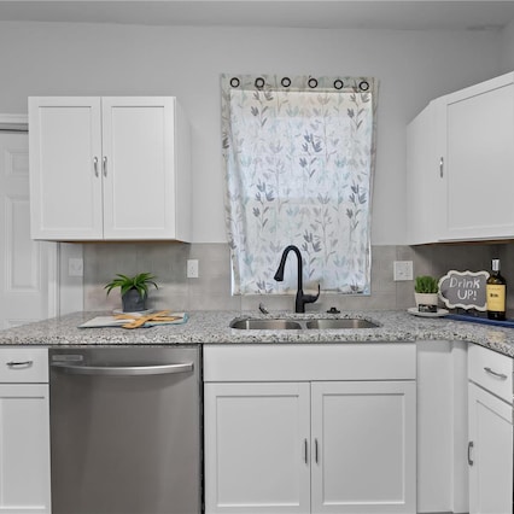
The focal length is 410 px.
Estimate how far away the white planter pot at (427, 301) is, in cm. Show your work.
Edges: (415, 302), (438, 302)
Physical size ≈ 12.9 cm
Apparent size = 438 − 415 = 23 px
Depth = focal length × physical size / apparent size = 410 × 12.9 / 23 = 230.0 cm
